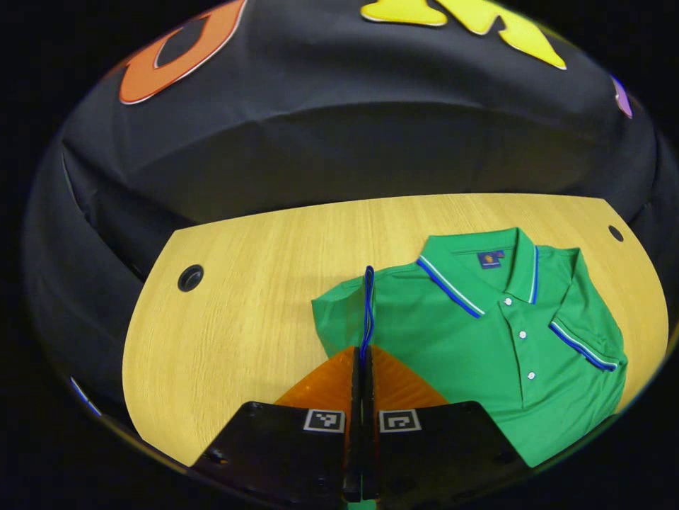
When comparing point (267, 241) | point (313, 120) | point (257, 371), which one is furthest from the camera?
point (267, 241)

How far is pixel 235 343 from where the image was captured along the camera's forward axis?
208 millimetres

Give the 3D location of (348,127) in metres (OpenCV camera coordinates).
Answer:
(0.006, -0.181, 0.244)

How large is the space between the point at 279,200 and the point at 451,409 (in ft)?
1.171

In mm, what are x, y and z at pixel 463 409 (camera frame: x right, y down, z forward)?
(43, 65, 55)

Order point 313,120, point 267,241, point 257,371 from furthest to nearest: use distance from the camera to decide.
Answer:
point 267,241 > point 313,120 > point 257,371

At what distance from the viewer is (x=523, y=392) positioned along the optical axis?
11.7 cm

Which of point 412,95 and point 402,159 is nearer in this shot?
point 412,95

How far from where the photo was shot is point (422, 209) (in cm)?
30.7

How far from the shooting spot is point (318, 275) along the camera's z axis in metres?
0.255

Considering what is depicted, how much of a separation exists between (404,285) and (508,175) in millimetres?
279

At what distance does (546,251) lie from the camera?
8.28 inches

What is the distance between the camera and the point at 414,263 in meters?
0.244

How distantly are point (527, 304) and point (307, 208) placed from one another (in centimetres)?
33.7

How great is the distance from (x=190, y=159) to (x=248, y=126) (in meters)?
0.113

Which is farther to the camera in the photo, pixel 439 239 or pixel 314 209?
pixel 314 209

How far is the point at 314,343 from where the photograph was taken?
20.1cm

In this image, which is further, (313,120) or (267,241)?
(267,241)

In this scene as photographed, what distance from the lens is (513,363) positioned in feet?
0.470

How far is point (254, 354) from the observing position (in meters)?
0.198

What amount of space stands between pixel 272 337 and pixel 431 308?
6.45 inches

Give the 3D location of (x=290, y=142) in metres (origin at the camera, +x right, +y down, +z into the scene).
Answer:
(-0.069, -0.167, 0.262)

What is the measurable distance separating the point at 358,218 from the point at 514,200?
0.895 ft
